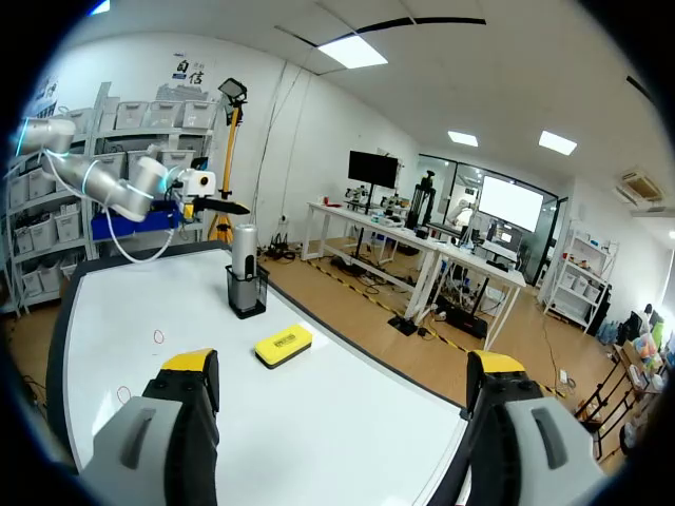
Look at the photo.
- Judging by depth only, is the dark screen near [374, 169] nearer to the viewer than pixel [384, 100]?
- yes
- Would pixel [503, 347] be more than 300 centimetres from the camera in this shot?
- no
